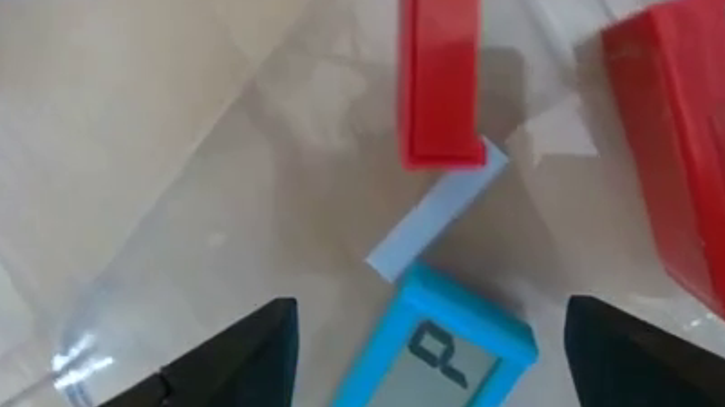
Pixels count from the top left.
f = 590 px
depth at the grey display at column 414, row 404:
14.0 cm
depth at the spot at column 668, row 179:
11.8 cm
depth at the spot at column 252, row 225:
15.8 cm
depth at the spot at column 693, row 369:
7.2 cm
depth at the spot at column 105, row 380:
17.3 cm
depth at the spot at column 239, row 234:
15.8 cm
